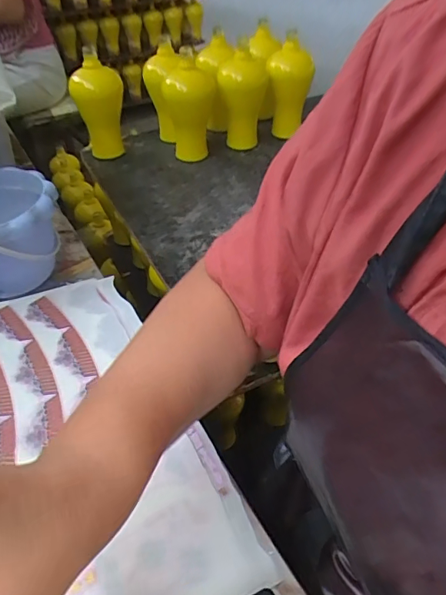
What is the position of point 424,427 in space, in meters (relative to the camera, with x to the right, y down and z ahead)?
(0.095, 0.061, 0.220)

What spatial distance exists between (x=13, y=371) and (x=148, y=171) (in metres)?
0.646

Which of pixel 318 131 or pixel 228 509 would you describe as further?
pixel 228 509

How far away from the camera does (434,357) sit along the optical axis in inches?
8.35

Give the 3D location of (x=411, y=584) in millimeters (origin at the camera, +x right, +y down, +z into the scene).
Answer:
(87, 133, 217)

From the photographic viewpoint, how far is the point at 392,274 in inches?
8.95

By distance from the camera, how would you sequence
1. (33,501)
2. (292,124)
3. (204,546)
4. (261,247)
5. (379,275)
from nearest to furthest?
(33,501) → (379,275) → (261,247) → (204,546) → (292,124)

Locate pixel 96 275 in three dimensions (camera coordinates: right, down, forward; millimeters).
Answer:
(-165, -29, 612)

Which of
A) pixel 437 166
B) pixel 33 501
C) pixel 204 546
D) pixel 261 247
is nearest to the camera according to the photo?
pixel 33 501

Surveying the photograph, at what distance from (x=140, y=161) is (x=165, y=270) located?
0.462 m

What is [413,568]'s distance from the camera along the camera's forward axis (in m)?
0.218

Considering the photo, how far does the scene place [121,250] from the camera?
133.9 centimetres

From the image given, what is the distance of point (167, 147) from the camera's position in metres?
1.146

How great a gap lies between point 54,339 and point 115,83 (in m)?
0.765

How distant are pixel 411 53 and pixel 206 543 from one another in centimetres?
34.9

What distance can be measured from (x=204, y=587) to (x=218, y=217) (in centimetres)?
62.0

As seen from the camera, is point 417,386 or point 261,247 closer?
point 417,386

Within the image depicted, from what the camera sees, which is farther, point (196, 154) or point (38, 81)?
point (38, 81)

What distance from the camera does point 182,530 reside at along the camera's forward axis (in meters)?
0.367

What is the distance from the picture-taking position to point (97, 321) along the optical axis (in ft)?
1.805

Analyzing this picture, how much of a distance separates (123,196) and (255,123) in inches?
14.95

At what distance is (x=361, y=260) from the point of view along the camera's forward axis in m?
0.252

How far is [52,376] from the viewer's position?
0.492 meters
